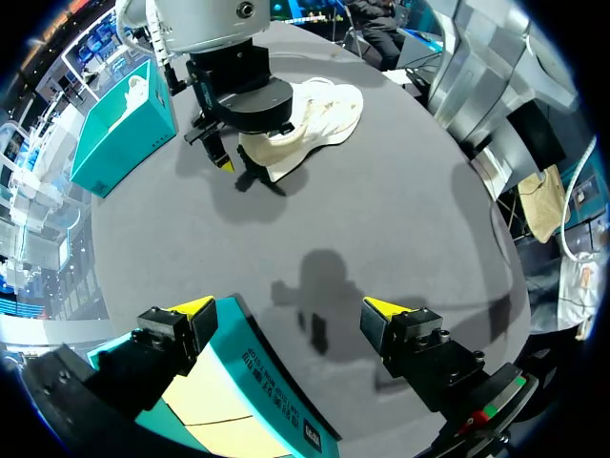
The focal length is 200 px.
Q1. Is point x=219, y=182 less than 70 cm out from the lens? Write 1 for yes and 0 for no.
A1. 1

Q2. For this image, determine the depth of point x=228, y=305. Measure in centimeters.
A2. Around 26.6 cm.

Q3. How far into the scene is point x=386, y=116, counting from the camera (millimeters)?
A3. 388 mm from the camera.

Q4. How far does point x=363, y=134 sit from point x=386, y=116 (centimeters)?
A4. Approximately 9.5 cm.

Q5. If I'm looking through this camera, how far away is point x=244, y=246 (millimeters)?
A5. Estimated at 326 mm.

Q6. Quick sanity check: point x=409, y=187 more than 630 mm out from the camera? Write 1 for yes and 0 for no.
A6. 0

